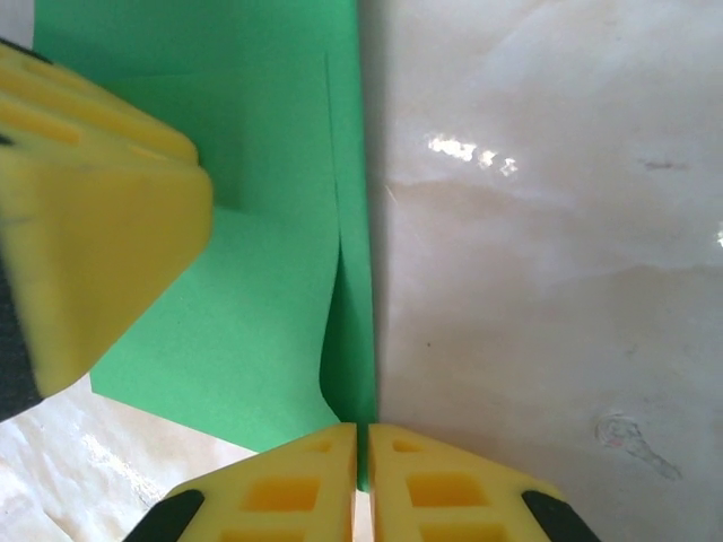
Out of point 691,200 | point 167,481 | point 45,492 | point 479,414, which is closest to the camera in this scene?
point 691,200

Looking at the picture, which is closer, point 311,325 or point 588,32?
point 588,32

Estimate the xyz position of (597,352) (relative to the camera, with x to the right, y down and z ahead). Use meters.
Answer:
(0.037, 0.012, 0.070)

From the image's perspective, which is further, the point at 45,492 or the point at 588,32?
the point at 45,492

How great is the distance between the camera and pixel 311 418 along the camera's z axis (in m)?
0.096

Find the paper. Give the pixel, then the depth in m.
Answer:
(260, 305), 0.096 m

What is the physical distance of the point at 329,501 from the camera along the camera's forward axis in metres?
0.061

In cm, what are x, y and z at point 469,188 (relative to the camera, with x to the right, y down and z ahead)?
(1.8, -1.5, 7.4)

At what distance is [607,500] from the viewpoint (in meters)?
0.074

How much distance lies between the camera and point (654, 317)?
2.59 inches

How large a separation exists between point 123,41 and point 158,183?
49mm

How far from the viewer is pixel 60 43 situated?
0.352ft

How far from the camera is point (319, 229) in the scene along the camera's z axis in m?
0.085

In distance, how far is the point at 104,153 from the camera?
0.065m

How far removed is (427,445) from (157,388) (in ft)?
0.258

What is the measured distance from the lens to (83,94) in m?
0.075

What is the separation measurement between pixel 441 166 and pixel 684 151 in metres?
0.034

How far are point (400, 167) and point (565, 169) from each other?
0.027m
